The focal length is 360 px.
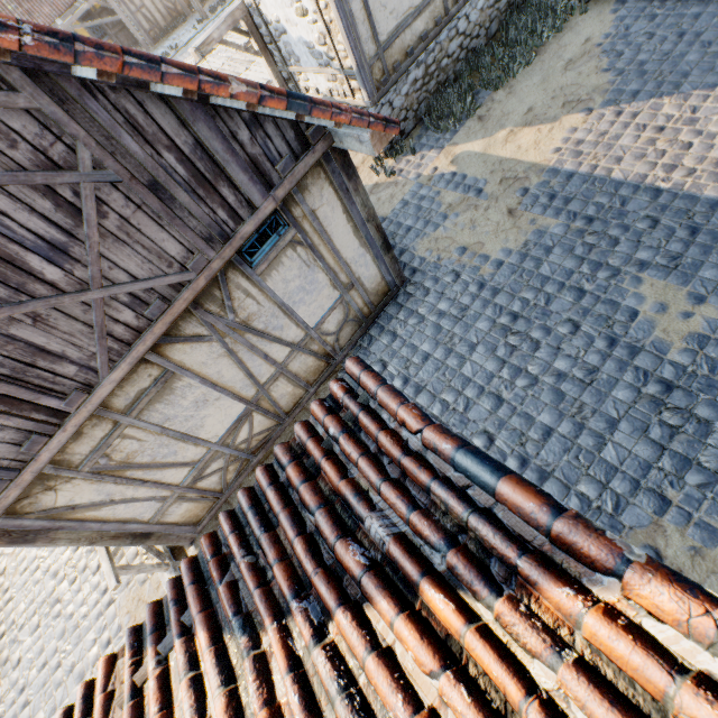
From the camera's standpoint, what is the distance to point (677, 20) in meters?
6.61

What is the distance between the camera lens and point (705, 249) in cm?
479

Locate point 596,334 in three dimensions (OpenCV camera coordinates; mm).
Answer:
(3217, -327, 4867)

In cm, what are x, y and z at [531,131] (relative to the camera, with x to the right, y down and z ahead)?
(329, -434, 686)

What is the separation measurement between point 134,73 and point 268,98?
88cm

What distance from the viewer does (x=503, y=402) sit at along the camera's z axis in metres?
4.97

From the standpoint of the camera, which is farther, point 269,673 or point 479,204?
point 479,204

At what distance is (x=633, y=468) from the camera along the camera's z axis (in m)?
4.11

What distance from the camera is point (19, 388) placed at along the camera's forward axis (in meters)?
3.01

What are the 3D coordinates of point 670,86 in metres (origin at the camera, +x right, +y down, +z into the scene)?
(5.26, -4.60, 6.07)

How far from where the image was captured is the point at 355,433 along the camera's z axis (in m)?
2.09

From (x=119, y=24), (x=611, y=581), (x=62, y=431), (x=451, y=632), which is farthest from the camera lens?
(x=119, y=24)

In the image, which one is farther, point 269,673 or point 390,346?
point 390,346

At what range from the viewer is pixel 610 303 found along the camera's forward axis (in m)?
4.96

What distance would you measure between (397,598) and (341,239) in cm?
446

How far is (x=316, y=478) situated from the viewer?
2.09 metres

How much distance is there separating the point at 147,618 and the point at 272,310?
341 cm

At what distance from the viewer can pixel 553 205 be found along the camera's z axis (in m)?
5.98

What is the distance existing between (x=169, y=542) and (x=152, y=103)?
5763 millimetres

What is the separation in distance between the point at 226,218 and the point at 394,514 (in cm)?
316

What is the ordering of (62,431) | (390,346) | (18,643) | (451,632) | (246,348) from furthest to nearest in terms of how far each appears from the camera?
(18,643)
(390,346)
(246,348)
(62,431)
(451,632)

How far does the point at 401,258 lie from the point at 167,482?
532cm
